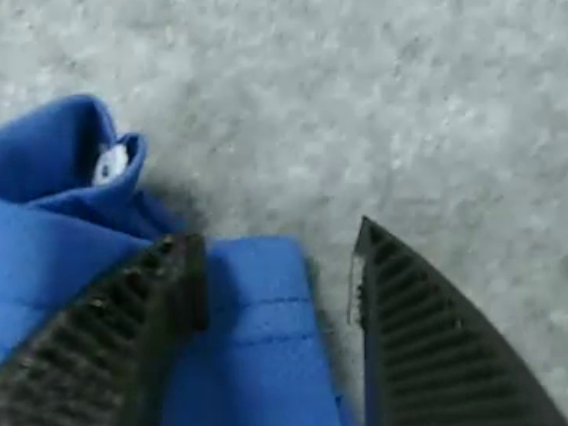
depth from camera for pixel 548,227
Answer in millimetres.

I'd estimate 136 mm.

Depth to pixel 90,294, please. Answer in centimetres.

The camera is 10.9 cm from pixel 90,294.

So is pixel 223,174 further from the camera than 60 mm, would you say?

Yep.

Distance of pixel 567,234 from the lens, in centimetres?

Its depth is about 13.6 cm.

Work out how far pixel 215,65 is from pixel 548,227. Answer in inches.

Around 2.7 in.

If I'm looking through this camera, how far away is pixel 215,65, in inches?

Roughly 5.4 in from the viewpoint.

